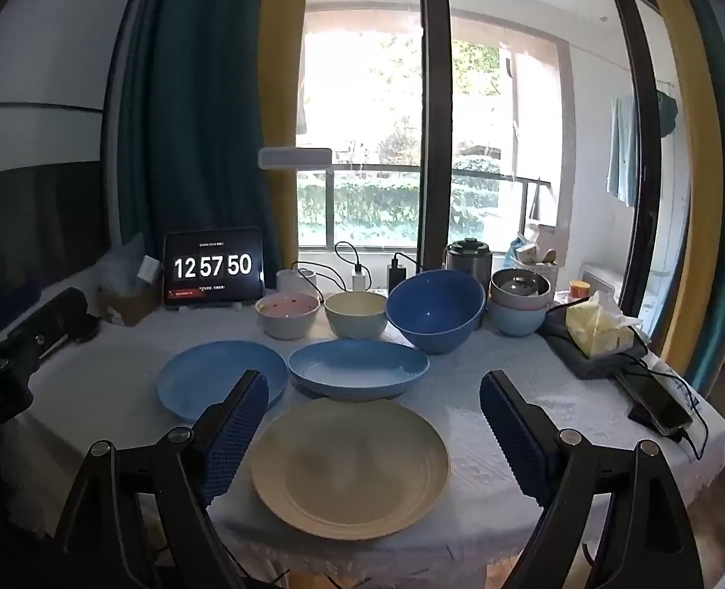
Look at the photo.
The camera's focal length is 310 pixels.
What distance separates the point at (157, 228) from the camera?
666 millimeters.
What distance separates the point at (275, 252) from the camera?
701 millimeters.
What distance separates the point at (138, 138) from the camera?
542 millimeters.
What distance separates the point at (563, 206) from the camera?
1967 millimeters.
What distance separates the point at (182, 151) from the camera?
584 millimeters.
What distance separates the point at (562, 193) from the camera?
1929 millimeters.
